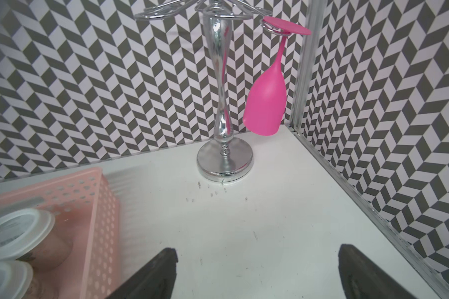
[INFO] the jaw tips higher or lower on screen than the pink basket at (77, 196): lower
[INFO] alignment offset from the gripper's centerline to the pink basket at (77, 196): 304 mm left, then 104 mm down
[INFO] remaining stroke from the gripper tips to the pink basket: 170 mm
